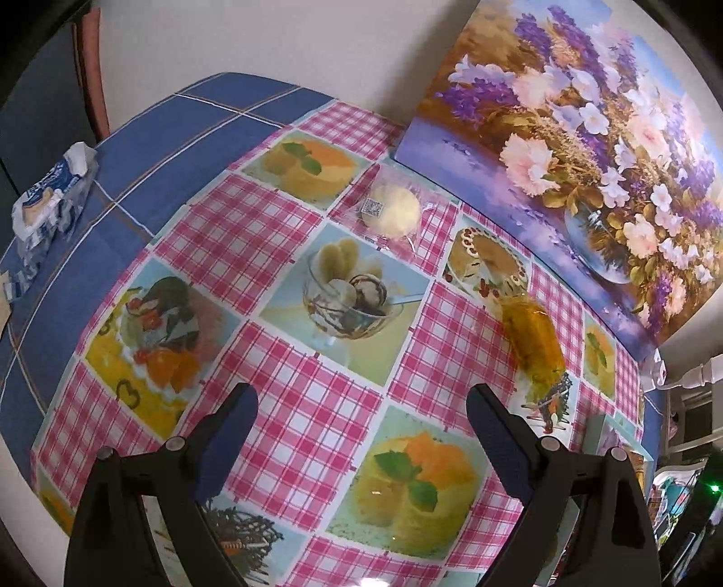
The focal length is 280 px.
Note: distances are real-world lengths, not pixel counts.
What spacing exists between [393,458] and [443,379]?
0.261 ft

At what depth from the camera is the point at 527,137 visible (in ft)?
0.777

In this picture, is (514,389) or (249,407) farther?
(514,389)

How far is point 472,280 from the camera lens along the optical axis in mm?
278

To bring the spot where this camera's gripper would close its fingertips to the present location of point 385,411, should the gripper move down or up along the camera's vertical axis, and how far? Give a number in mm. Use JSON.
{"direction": "down", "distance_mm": 44}

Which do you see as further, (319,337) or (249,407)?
(319,337)

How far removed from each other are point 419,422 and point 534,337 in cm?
14.1

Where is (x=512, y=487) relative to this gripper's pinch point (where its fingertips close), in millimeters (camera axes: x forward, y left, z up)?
(-66, -48, -21)

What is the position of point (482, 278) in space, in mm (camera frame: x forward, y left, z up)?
(283, -134, 35)

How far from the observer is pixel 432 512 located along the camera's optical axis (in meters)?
0.177

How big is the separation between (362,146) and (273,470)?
37.5 cm

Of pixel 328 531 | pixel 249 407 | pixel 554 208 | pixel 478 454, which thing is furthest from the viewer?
pixel 554 208

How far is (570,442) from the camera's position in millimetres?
233

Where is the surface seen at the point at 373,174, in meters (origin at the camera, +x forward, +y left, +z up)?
(0.306, -0.016, 0.164)

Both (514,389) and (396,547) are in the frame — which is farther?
(514,389)

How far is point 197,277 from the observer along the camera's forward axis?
8.12 inches

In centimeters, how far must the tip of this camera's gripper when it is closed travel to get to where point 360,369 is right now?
8.3

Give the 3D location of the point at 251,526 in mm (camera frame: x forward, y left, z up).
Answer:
(143, 79, -157)

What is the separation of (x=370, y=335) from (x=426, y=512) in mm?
159

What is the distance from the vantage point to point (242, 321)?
20.4 centimetres

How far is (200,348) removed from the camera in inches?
7.34

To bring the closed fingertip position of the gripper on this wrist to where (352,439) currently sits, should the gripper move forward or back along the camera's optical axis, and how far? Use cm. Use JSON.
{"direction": "forward", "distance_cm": 5.9}

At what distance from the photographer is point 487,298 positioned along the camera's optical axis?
27.4 cm

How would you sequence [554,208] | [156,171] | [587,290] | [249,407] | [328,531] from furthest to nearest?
[587,290]
[554,208]
[156,171]
[328,531]
[249,407]

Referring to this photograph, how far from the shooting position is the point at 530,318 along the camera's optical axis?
23.7cm

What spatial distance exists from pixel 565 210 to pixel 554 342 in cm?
18.4

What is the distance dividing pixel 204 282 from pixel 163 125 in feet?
1.035
